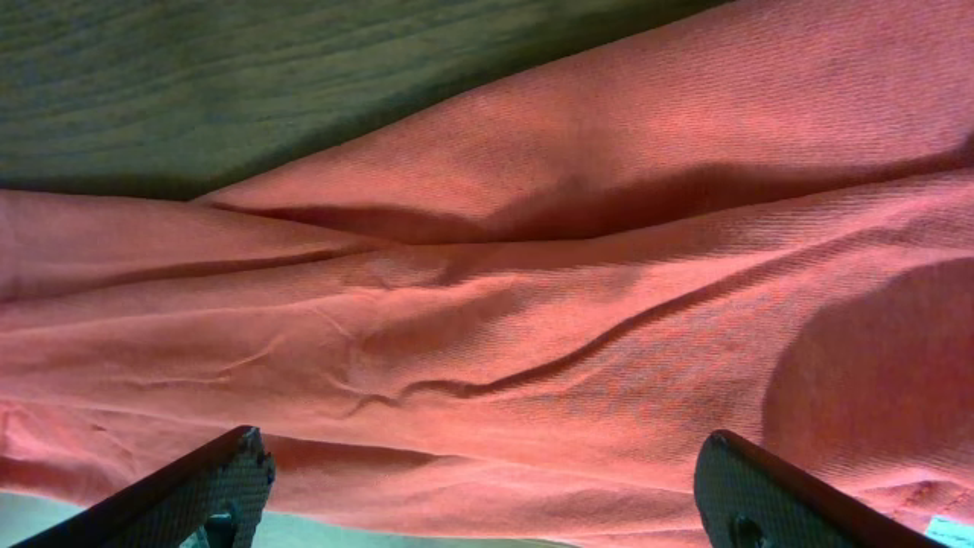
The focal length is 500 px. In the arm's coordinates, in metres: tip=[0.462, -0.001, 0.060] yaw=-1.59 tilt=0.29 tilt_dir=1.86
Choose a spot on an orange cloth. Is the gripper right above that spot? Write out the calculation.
Orange cloth: pixel (633, 258)
Spot straight below the gripper: (525, 334)
Error right in the image ≈ 0.024 m
Error up in the image ≈ 0.024 m
Image right, in the arm's axes = (cos(yaw), sin(yaw)) = (cos(-1.59), sin(-1.59)) = (-0.019, -1.000)
Image up, in the arm's axes = (-sin(yaw), cos(yaw)) = (1.000, -0.019)
Move = error right × image right + error up × image up = 0.024 × (-0.019, -1.000) + 0.024 × (1.000, -0.019) = (0.024, -0.024) m
Goal = tip + move = (0.462, -0.001) + (0.024, -0.024) = (0.486, -0.025) m
Distance to move = √(0.024² + (-0.024)²) = 0.034 m
Lined up (within 0.02 m)? 0.034 ≥ 0.02, so no
